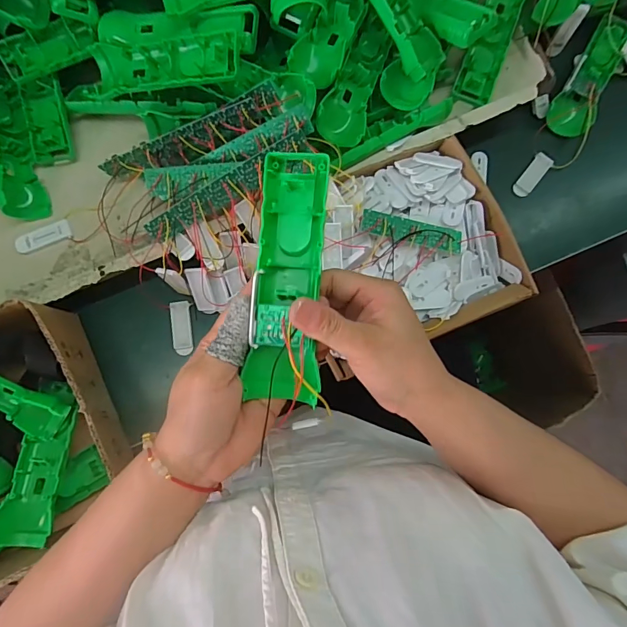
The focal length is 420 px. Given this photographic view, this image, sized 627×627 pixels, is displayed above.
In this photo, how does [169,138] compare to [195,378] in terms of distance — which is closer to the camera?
[195,378]

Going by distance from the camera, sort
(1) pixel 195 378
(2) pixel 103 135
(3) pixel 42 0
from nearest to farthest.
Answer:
(1) pixel 195 378, (3) pixel 42 0, (2) pixel 103 135

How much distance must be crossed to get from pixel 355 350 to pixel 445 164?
10.16 inches

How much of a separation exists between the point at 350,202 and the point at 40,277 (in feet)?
1.072

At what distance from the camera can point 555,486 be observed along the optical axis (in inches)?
11.64

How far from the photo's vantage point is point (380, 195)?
427 millimetres

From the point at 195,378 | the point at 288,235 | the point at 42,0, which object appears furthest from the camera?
the point at 42,0

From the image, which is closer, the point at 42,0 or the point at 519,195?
the point at 42,0

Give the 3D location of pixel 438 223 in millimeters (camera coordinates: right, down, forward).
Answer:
(127, -92, 435)

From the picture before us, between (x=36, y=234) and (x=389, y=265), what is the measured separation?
36.4cm

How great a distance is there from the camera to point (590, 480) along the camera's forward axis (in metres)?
0.291

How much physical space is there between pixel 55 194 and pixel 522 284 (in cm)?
49.5

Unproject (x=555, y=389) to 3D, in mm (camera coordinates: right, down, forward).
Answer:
(456, 144, 800)

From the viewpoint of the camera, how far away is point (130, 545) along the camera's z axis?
0.244 meters

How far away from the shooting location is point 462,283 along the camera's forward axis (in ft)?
1.400

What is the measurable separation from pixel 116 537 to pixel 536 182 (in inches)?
20.37

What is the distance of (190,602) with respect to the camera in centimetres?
21.0

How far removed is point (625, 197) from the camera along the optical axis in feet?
1.555

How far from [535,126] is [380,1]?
0.228m

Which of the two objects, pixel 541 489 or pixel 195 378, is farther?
pixel 541 489

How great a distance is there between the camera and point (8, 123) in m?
0.429

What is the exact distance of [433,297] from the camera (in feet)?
1.372

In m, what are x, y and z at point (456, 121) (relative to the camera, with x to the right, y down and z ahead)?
(0.146, -0.196, 0.437)
